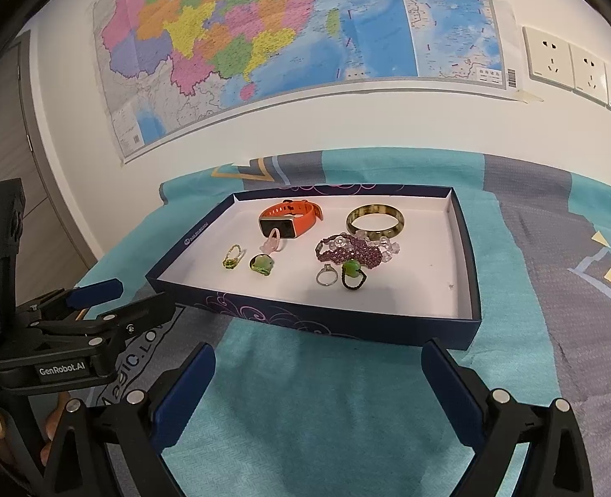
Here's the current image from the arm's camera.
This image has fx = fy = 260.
Compute the depth of the green stone at (352, 275) in camera coordinates.
A: 448 mm B: 664 mm C: 204 mm D: 302 mm
=> C
What distance is the spot at (463, 448) from the camera at?
A: 83 mm B: 247 mm C: 143 mm D: 48 mm
=> A
Which one is closer up, the spot at (321, 389) or the spot at (352, 92)?
A: the spot at (321, 389) B: the spot at (352, 92)
=> A
